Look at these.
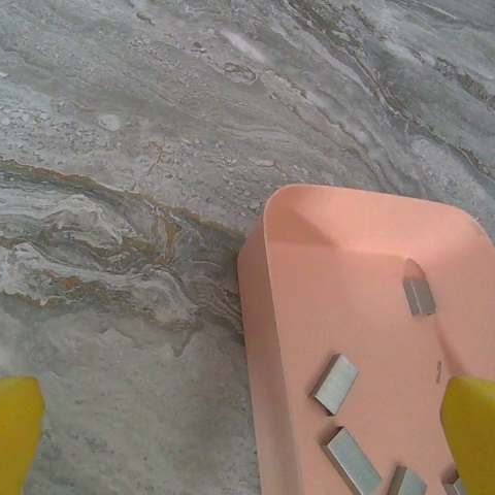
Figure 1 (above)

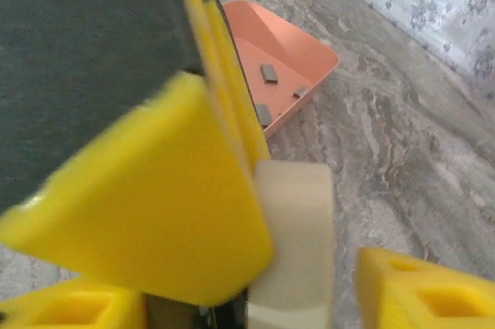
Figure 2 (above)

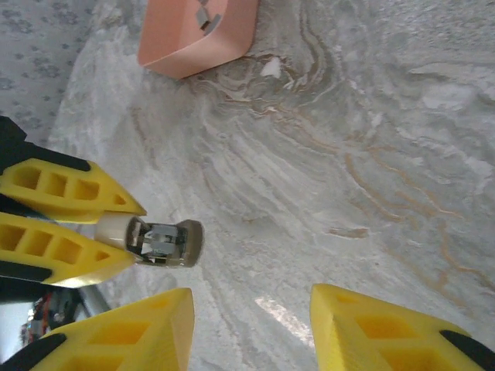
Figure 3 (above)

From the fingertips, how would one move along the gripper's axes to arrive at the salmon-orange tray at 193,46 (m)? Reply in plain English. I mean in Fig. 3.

In gripper coordinates, the offset from the fingertips to the salmon-orange tray at 193,46 is 0.047 meters to the left, 0.070 meters up and 0.212 meters forward.

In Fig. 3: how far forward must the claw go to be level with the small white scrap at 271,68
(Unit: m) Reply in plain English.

The axial distance from the jaws to the small white scrap at 271,68 is 0.199 meters.

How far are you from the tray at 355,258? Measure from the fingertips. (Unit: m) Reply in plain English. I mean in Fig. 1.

The gap between the jaw tips and the tray at 355,258 is about 0.145 meters.

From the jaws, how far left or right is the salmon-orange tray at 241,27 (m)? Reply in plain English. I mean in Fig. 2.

The horizontal offset in the image from the tool tip to the salmon-orange tray at 241,27 is 0.022 meters to the left.

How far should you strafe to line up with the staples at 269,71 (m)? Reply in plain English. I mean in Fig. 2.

Laterally, the staples at 269,71 lies away from the gripper tips by 0.008 meters to the right.

